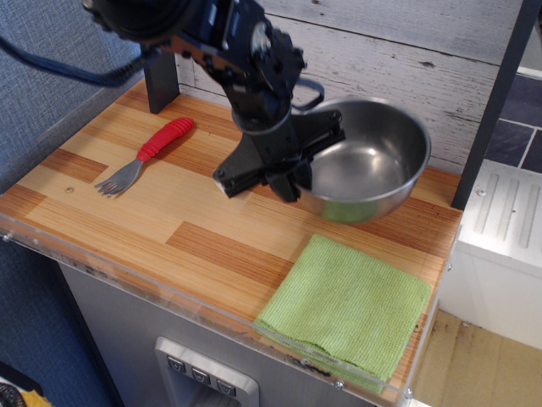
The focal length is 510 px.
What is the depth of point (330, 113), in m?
0.376
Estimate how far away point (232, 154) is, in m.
0.381
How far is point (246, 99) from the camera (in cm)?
31.4
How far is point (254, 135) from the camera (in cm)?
33.2
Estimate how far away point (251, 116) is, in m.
0.330
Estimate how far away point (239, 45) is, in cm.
25.4
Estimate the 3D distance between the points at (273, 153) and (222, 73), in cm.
7.0
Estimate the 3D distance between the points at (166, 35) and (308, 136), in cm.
18.0
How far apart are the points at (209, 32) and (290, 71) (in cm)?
8.4
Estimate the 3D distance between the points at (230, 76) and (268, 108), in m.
0.030
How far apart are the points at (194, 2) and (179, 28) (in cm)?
1.2
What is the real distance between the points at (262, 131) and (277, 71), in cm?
3.9
